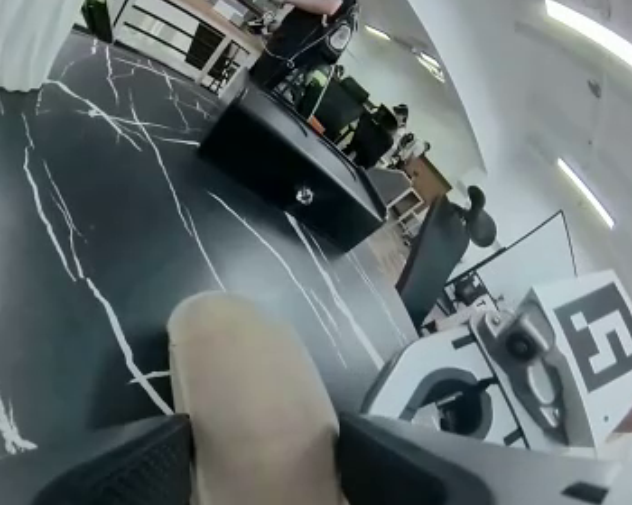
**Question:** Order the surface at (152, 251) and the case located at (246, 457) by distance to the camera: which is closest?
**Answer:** the case located at (246, 457)

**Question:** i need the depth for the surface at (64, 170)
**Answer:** 13.1 cm

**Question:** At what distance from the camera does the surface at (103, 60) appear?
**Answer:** 24.2 cm

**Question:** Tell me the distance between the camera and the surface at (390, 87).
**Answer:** 428.8 cm

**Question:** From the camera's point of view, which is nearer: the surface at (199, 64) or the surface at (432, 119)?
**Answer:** the surface at (199, 64)

